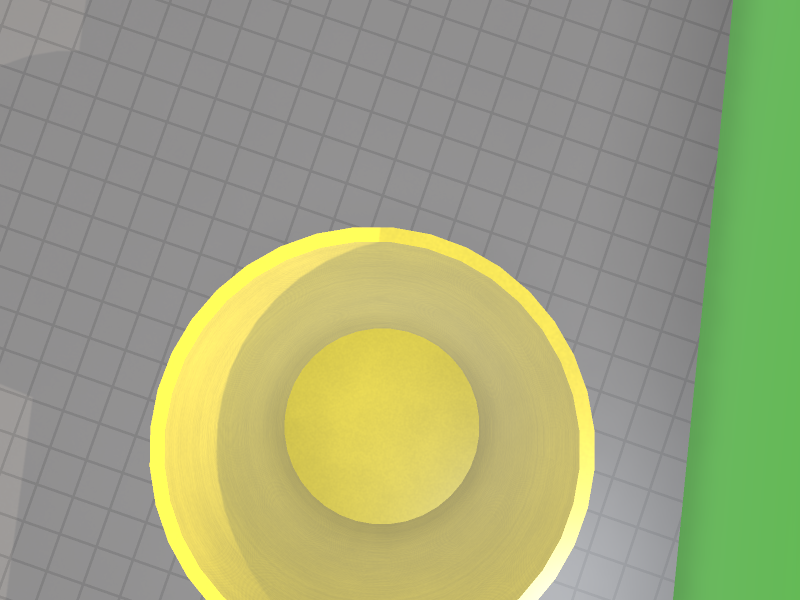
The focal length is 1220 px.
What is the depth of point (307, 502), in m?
0.343
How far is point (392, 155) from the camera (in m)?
0.363
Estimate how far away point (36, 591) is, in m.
0.355
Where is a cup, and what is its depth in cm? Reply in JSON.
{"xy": [372, 428], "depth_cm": 35.4}
